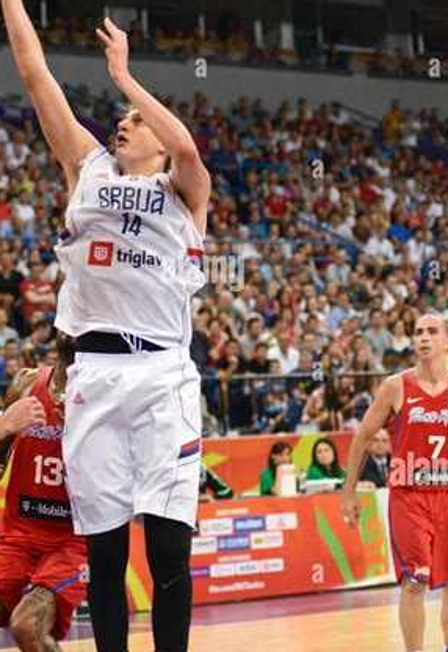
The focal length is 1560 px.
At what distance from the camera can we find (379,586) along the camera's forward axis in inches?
659

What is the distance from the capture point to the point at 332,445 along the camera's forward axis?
1700cm

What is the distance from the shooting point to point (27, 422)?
19.4ft

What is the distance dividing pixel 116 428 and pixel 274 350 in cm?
1295

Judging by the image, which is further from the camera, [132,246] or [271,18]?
[271,18]

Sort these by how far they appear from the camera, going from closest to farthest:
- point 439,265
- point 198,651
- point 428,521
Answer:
point 428,521 → point 198,651 → point 439,265

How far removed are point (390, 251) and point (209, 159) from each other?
3573mm

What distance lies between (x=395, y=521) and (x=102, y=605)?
4.39 metres

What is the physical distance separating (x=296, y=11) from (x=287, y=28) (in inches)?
19.0

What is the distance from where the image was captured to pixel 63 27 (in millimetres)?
28647

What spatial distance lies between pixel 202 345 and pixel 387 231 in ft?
26.3

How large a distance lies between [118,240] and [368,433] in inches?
176

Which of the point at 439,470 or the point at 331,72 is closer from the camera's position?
the point at 439,470

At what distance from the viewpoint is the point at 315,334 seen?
1955 centimetres

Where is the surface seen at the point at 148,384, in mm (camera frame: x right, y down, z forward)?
(-285, 221, 5867)

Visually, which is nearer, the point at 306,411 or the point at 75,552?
the point at 75,552

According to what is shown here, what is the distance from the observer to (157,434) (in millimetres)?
5850

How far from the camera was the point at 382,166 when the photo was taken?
2799 centimetres

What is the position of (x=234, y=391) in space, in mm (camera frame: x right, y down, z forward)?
(114, 727, 17482)

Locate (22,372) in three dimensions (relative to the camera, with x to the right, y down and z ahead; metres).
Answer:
(-0.98, 0.23, 7.60)

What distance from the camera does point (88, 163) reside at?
619 centimetres

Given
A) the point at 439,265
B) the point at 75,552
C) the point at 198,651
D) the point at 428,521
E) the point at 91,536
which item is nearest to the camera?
the point at 91,536

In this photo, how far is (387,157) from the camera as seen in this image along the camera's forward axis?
2881 cm
